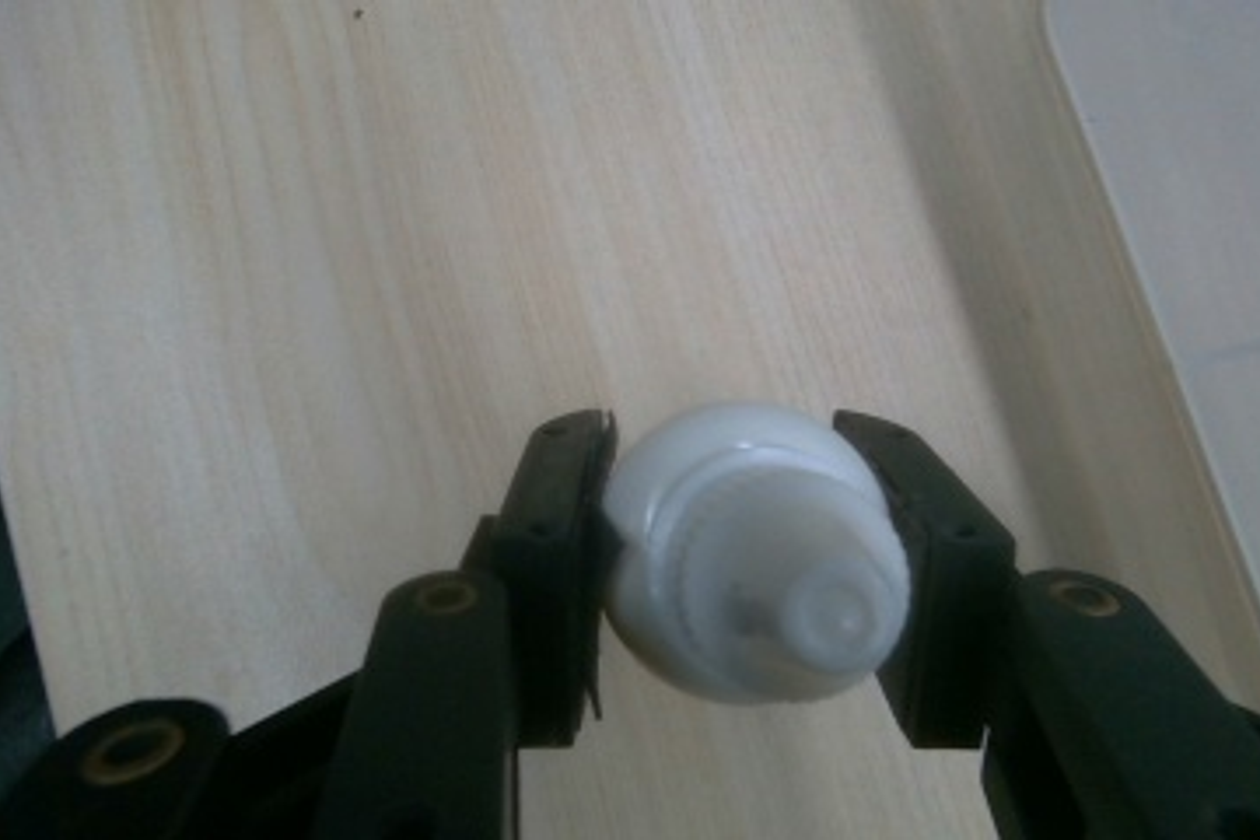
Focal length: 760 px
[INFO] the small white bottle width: 2.9 centimeters
